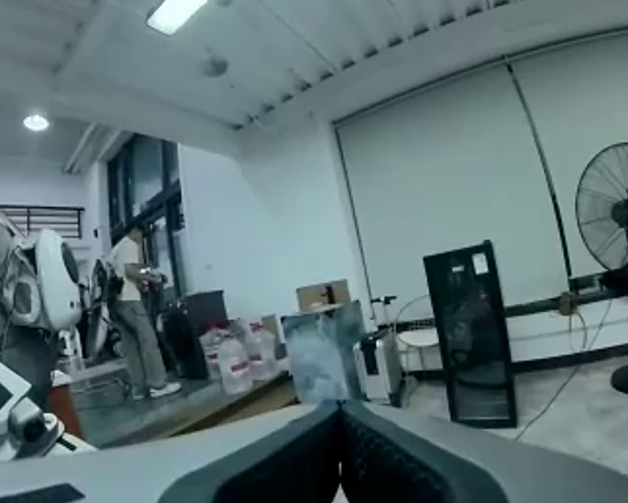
- How much distance separates the camera from the point at (137, 156)?
A. 5.7 m
B. 2.9 m
- A. 5.7 m
- Tell me how far into the scene the point at (186, 137) sits, measured from the camera.
A. 2.8 m
B. 4.7 m
- A. 2.8 m
- Please report the distance between the lens and the point at (209, 305).
A. 1.7 m
B. 3.1 m
C. 1.0 m
D. 5.4 m
- B. 3.1 m
- The point at (525, 244) and the point at (287, 322): distance?
A. 2.1 m
B. 3.1 m
- A. 2.1 m
- Tell me the distance from the viewpoint to the point at (525, 244).
A. 1.3 m
B. 2.1 m
- B. 2.1 m
- What distance separates the point at (478, 153) from the camera?
A. 1.4 m
B. 0.8 m
C. 0.5 m
D. 2.3 m
- D. 2.3 m
- the depth at the point at (293, 30)?
A. 0.6 m
B. 1.1 m
C. 2.0 m
D. 0.3 m
- C. 2.0 m
